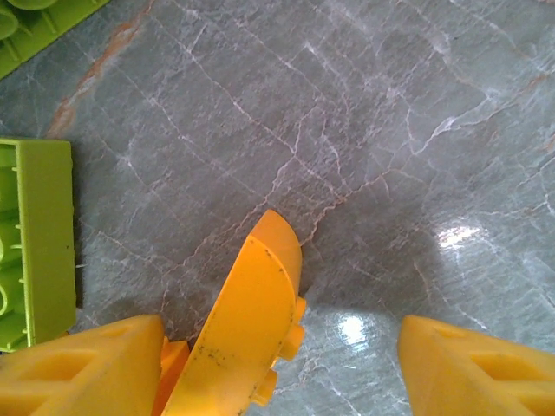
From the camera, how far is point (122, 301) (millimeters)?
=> About 120mm from the camera.
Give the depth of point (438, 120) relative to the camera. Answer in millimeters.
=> The depth is 97mm.
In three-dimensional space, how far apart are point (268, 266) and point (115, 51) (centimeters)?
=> About 8.3cm apart.
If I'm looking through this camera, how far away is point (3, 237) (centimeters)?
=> It's 9.8cm away.
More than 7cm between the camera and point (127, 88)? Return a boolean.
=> true
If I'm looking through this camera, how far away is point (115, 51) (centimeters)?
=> Estimated at 10.4cm.
